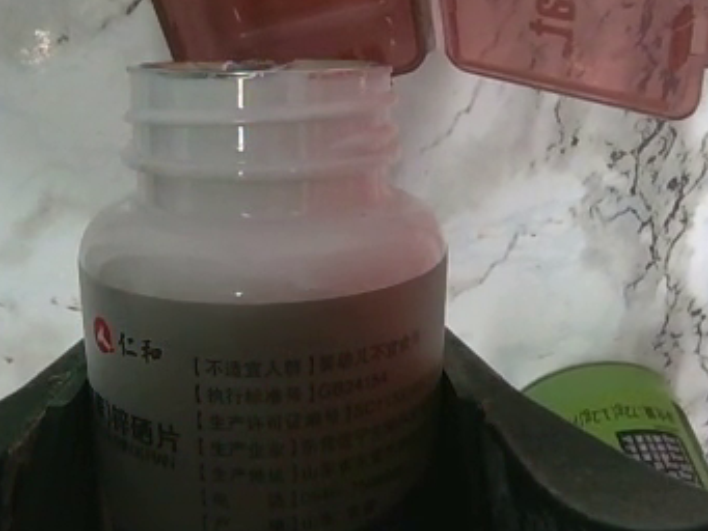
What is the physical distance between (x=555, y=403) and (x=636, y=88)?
0.120 m

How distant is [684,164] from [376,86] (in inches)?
3.94

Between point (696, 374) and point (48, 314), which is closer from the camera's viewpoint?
point (48, 314)

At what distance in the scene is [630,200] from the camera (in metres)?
0.181

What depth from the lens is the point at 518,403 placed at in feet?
0.333

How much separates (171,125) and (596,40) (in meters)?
0.057

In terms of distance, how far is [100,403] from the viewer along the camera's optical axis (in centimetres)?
10.5

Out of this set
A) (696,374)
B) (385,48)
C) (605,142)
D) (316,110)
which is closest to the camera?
(316,110)

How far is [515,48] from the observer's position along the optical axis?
0.117m

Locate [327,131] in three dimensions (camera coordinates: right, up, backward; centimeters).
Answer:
(-0.3, 1.6, -9.6)

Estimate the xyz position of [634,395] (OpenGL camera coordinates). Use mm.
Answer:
(70, -32, -210)

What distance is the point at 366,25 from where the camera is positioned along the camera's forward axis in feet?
0.396

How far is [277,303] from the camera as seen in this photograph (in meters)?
0.092

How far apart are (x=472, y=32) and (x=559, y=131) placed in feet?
0.172

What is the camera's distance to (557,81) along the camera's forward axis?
0.384 feet

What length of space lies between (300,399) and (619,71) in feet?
0.198

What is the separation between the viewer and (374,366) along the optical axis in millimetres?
99

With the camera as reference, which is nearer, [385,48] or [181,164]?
[181,164]

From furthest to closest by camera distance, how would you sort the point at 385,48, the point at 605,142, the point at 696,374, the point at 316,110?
the point at 696,374, the point at 605,142, the point at 385,48, the point at 316,110

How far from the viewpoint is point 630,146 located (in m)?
0.170

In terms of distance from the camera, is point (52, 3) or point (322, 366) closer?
point (322, 366)

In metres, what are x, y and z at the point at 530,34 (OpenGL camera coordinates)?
(0.025, 0.032, -0.114)
